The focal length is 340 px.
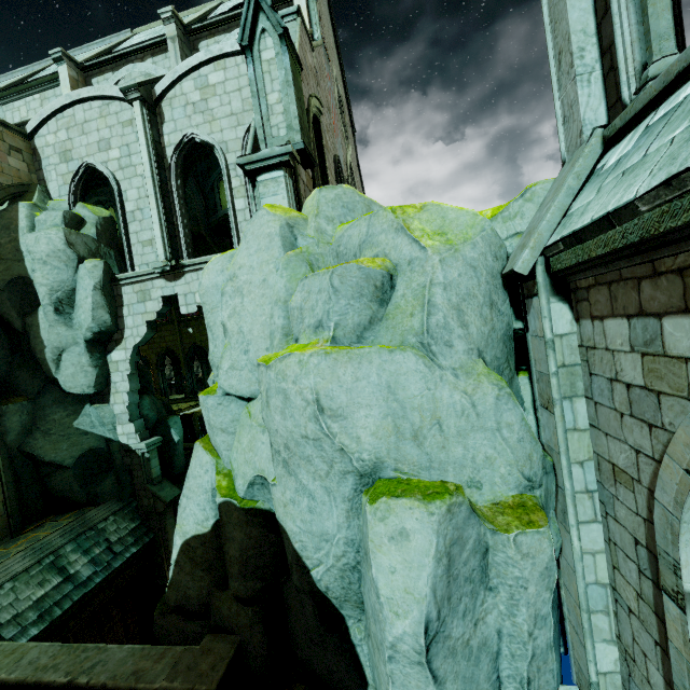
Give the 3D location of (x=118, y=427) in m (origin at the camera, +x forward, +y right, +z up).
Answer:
(13.61, -8.95, -3.25)

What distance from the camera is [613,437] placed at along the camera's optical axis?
12.2 ft

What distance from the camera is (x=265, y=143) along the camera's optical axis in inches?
285

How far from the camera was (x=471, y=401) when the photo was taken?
4.26 metres

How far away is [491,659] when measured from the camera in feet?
12.1

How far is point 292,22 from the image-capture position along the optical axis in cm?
1026

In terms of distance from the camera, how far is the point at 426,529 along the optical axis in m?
3.31

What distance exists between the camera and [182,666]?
5.66 m

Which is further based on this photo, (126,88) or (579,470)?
(126,88)

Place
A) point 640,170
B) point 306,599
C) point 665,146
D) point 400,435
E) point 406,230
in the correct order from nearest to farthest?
point 665,146
point 640,170
point 400,435
point 406,230
point 306,599

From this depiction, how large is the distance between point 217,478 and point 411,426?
4.46m

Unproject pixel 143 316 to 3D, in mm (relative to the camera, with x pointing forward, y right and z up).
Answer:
(13117, -7645, 1086)

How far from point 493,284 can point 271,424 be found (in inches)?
144

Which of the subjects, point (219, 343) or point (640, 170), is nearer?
point (640, 170)

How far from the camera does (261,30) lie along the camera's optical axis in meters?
7.16

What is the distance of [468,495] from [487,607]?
1110mm

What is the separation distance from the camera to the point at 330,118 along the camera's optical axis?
582 inches

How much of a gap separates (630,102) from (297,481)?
5.83 metres

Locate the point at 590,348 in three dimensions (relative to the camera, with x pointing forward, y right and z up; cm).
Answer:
(396, 281, -4)

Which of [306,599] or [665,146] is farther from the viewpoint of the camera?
[306,599]

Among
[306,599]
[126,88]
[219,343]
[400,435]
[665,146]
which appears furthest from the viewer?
[126,88]

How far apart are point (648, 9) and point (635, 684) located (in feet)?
24.0

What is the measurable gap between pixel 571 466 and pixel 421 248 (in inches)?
132
